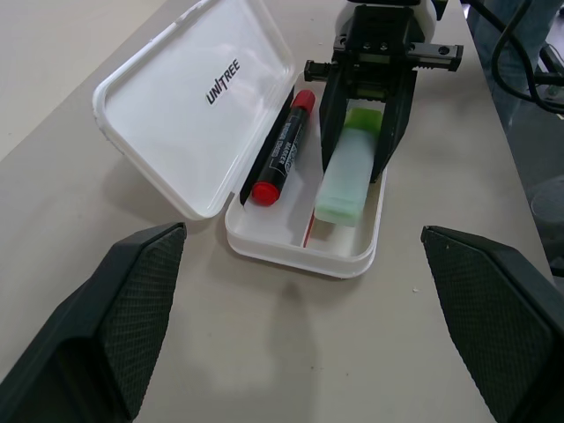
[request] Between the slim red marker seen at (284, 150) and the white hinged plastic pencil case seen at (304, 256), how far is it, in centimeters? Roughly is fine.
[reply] 8
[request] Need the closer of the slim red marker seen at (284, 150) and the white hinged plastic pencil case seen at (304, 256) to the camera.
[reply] white hinged plastic pencil case
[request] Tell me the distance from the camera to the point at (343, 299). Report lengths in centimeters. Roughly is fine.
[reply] 18
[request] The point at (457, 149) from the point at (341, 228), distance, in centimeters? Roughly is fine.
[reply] 11
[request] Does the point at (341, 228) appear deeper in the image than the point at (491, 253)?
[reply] Yes.
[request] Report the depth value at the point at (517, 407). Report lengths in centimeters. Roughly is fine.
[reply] 6
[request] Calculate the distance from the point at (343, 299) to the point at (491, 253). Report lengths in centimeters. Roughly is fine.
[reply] 11
